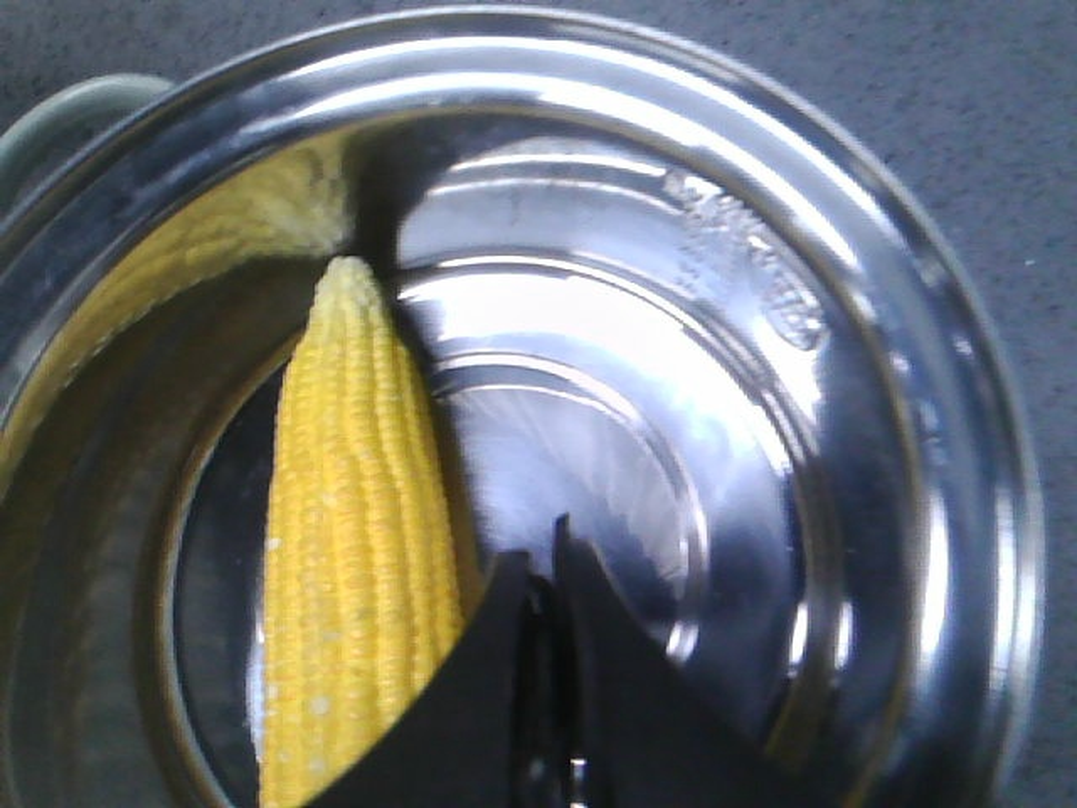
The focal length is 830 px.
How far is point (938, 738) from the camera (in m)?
0.146
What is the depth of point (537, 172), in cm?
22.5
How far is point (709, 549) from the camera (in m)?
0.237
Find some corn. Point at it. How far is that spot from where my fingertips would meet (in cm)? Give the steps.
Where the fingertips would meet: at (554, 612), depth ≈ 11.7 cm
Corn: at (360, 598), depth ≈ 19.6 cm
Forward = object depth - fingertip depth = 19.6 - 11.7 = 7.9 cm
Right of the fingertips ≈ -4.4 cm
Down from the fingertips ≈ 1.8 cm
Total distance = sqrt(forward^2 + right^2 + down^2) = sqrt(7.9^2 + (-4.4)^2 + 1.8^2) = 9.2 cm
